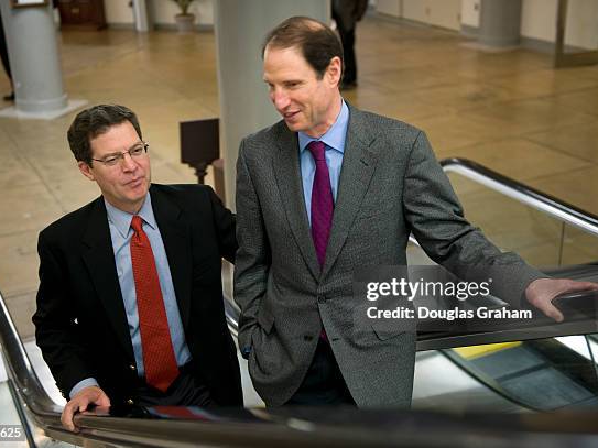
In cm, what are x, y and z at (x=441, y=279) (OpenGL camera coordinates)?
(40, -15, -217)

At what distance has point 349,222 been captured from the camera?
204 centimetres

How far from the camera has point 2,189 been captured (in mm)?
8085

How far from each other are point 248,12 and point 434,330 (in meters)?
2.64

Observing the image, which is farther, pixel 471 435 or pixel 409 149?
pixel 409 149

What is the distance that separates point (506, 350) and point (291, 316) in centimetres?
248

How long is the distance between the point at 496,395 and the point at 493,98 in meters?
7.36

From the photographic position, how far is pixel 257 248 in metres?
2.23

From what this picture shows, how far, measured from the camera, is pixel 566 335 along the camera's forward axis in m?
2.36

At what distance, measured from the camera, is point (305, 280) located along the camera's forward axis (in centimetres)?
211

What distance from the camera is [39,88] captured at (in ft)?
35.3

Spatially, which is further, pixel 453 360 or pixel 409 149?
pixel 453 360

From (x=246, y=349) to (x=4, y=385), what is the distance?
8.66 ft

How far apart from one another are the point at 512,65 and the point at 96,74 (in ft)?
23.4

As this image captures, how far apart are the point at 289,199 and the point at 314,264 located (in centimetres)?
19

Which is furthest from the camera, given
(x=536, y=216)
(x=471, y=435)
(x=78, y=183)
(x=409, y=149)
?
(x=78, y=183)

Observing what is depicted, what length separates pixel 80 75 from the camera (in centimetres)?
1345

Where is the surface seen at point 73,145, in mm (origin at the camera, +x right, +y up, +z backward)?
(-678, 235, -2313)

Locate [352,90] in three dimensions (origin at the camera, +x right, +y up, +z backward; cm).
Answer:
(81, 201, -1167)

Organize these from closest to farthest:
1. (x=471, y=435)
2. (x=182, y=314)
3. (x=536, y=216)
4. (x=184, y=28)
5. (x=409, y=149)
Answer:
(x=471, y=435) < (x=409, y=149) < (x=182, y=314) < (x=536, y=216) < (x=184, y=28)

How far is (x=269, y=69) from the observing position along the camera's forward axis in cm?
192

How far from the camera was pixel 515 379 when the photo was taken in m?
4.33
